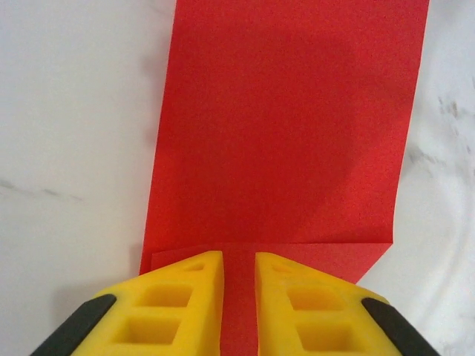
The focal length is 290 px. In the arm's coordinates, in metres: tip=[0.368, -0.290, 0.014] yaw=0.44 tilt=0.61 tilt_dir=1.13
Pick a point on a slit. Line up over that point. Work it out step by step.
Slit: pixel (239, 259)
Going straight down, the gripper lands at: (238, 266)
Error right in the image ~ 0.000 m
Error up in the image ~ 0.002 m
Image right, in the arm's axes = (cos(yaw), sin(yaw)) = (cos(0.44), sin(0.44)) = (0.905, 0.426)
Image up, in the arm's axes = (-sin(yaw), cos(yaw)) = (-0.426, 0.905)
Move = error right * image right + error up * image up = 0.000 * (0.905, 0.426) + 0.002 * (-0.426, 0.905) = (-0.001, 0.002) m
Goal = tip + move = (0.368, -0.290) + (-0.001, 0.002) = (0.367, -0.288) m
Distance to move = sqrt((-0.001)**2 + 0.002**2) = 0.002 m
Lined up already (within 0.02 m)? 0.002 < 0.02, so yes
